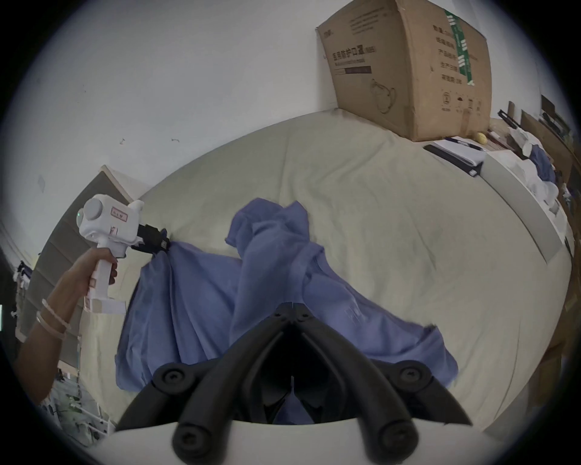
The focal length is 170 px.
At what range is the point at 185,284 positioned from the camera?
0.26m

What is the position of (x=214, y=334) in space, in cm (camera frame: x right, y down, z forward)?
(-10.2, 13.6, 19.1)

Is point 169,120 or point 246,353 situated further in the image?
point 169,120

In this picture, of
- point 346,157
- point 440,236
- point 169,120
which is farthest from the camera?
point 169,120

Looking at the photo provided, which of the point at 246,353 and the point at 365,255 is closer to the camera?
the point at 246,353

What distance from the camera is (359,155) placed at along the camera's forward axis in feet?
1.20

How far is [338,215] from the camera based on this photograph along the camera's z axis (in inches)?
10.45

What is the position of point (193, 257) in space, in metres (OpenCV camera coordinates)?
(-0.180, 0.046, 0.286)

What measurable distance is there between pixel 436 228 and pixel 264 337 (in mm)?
272

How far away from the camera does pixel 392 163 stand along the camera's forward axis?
31.8 cm

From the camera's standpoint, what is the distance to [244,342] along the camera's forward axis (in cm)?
6.6

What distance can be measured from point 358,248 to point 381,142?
35.8cm

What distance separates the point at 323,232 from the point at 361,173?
0.17 meters

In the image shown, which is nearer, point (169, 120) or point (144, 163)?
point (169, 120)

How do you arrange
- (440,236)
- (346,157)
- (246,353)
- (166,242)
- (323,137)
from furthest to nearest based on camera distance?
(323,137)
(346,157)
(166,242)
(440,236)
(246,353)

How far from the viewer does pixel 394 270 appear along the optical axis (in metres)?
0.19

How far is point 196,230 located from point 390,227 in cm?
38.1

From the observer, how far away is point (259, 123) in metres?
0.79

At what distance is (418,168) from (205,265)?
463 mm

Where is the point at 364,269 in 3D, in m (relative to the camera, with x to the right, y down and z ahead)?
(0.093, 0.046, 0.199)

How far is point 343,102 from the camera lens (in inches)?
27.21

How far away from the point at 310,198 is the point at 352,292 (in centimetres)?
18.6

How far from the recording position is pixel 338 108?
0.75 meters
